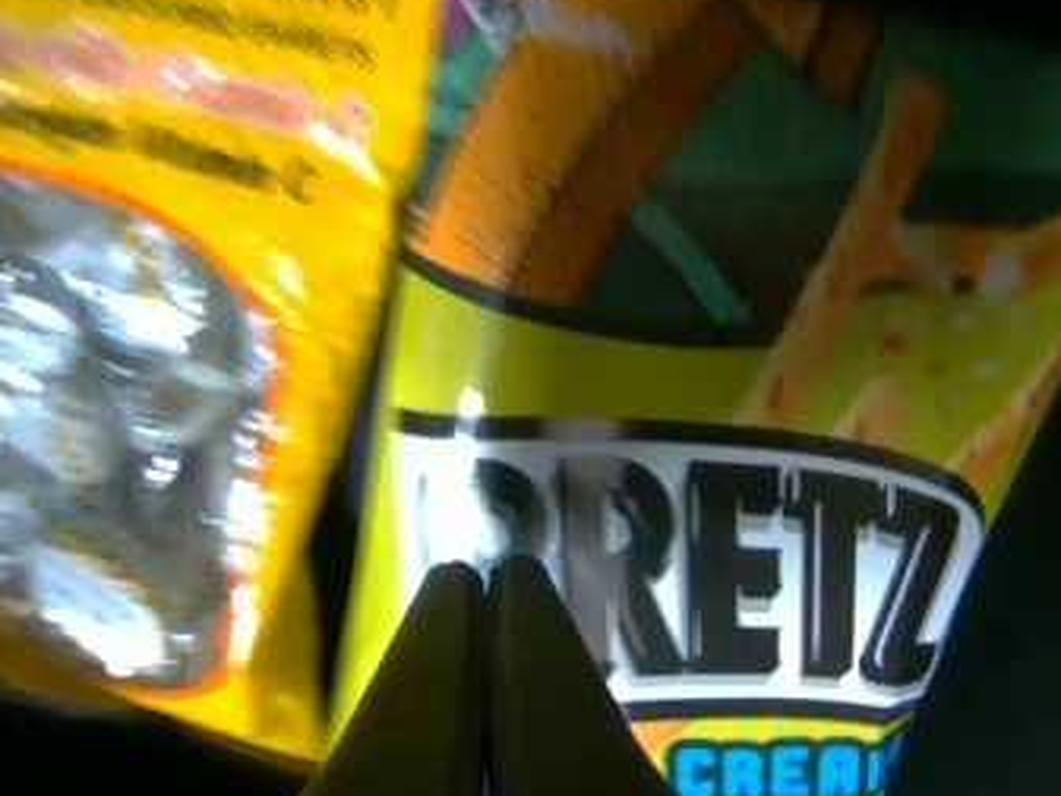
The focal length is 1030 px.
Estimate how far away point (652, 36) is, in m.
0.106
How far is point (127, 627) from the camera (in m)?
0.146
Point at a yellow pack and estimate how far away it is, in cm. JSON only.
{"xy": [778, 200], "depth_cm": 10.7}
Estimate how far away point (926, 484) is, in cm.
11.3
